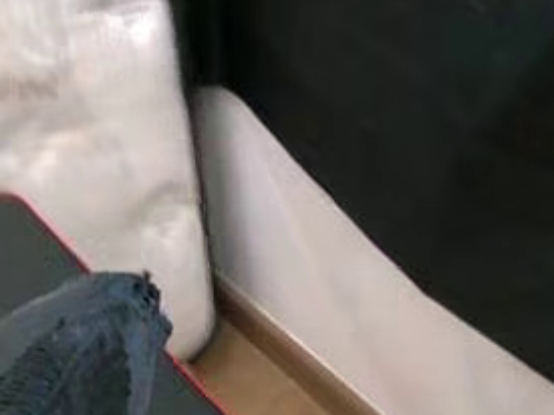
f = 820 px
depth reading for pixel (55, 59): 86cm.
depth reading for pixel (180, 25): 93cm.
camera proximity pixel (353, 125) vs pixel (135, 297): Pixel (135, 297).
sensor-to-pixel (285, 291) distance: 109cm.
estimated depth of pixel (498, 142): 66cm.
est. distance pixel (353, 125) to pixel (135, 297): 73cm.
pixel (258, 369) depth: 114cm.
